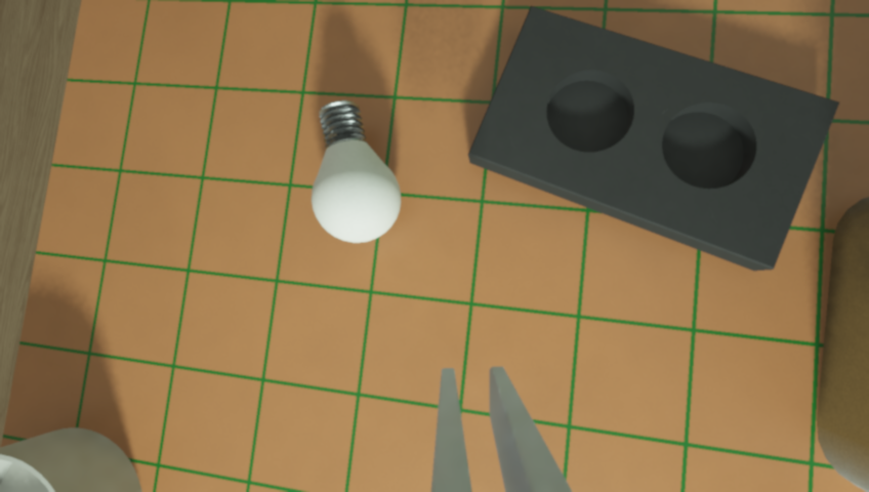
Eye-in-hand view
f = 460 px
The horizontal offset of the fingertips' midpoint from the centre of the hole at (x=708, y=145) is 9.8 cm.
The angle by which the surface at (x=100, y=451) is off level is 90°.
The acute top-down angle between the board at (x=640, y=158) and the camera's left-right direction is 23°.
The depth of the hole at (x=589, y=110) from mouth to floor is 0.8 cm.
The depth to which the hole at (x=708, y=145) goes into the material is 0.8 cm.
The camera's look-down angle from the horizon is 80°.
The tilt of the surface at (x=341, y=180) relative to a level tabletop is 10°.
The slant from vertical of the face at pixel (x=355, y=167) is 57°.
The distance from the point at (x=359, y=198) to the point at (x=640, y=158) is 8.8 cm.
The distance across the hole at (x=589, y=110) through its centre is 2.7 cm.
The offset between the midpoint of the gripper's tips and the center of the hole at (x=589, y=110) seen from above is 8.8 cm.
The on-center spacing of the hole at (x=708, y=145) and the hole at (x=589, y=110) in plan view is 3.7 cm.
